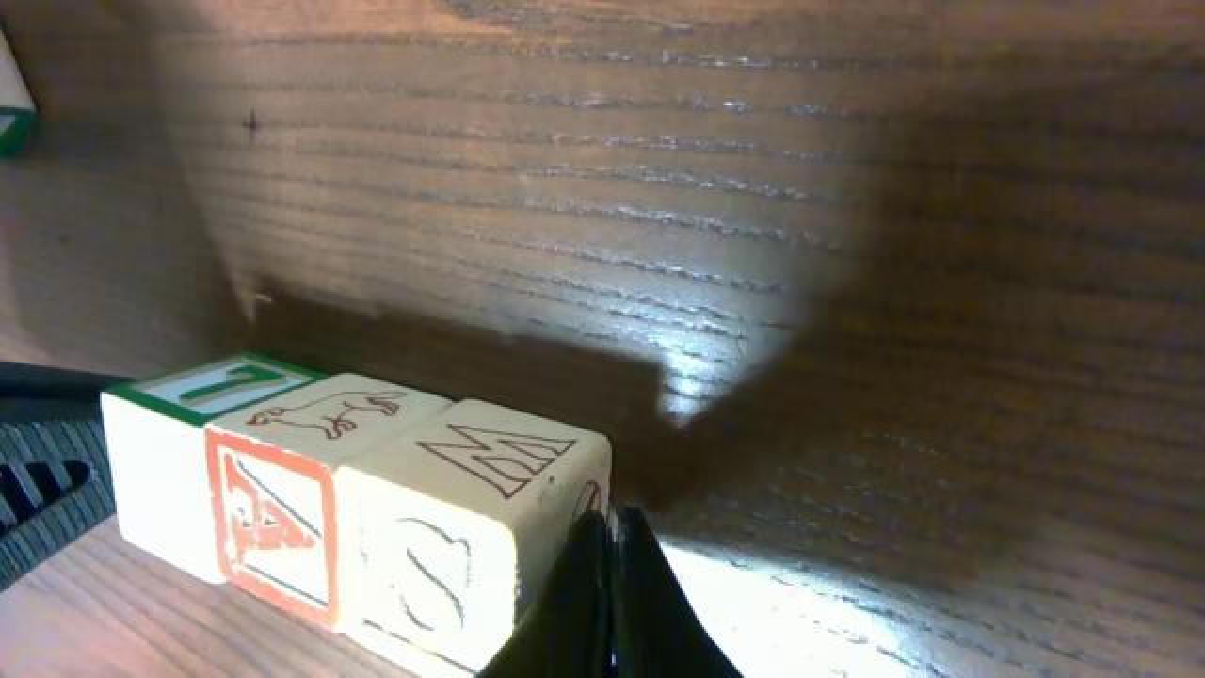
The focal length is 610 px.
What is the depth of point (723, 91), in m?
0.082
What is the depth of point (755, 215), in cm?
8.4
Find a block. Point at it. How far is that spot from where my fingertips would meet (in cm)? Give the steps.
Where the fingertips would meet: pixel (595, 560), depth ≈ 9.5 cm
Block: pixel (157, 411), depth ≈ 10.4 cm
Ahead = object depth - fingertip depth = 10.4 - 9.5 = 0.9 cm
Right of the fingertips ≈ -7.5 cm
Down from the fingertips ≈ -2.2 cm
Total distance = √(ahead² + right² + down²) = √(0.9² + (-7.5)² + (-2.2)²) = 7.9 cm
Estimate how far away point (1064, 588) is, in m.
0.077
